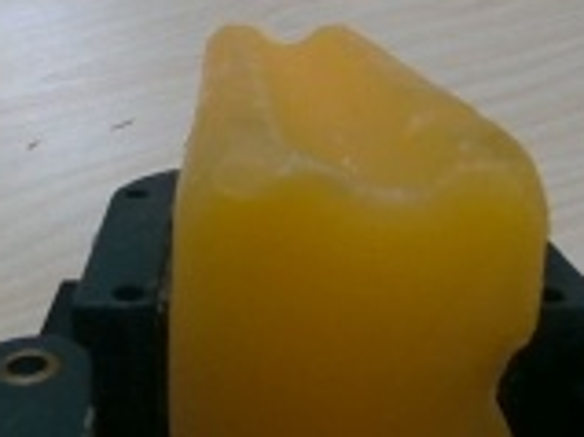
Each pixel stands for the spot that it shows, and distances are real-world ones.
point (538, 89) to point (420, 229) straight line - 27 cm.
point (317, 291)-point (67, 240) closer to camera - Point (317, 291).
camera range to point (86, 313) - 8 cm.
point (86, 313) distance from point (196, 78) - 24 cm.
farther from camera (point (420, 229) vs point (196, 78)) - Point (196, 78).
